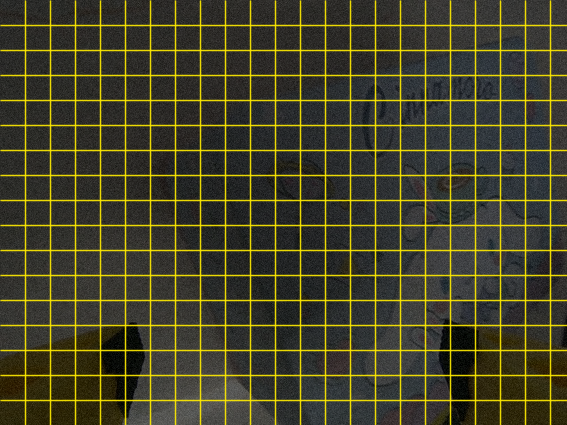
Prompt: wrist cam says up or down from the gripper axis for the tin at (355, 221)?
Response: up

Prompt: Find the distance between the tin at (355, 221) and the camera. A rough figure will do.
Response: 0.11 metres

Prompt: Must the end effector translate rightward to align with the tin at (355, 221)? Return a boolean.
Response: true

